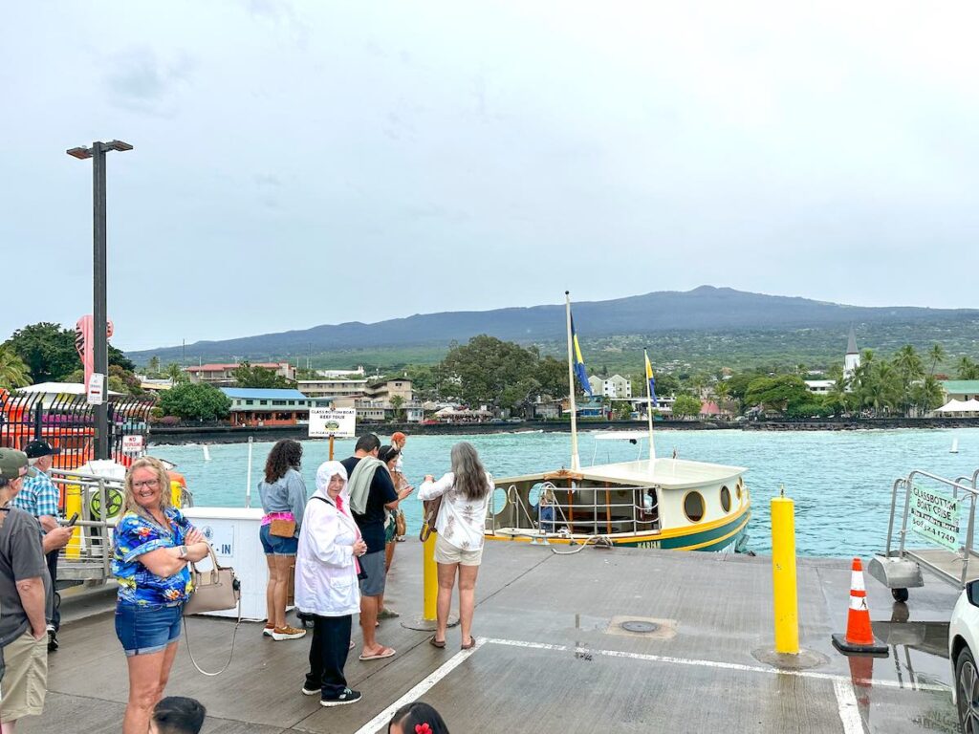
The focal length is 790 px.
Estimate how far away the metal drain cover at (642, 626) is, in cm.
743.8
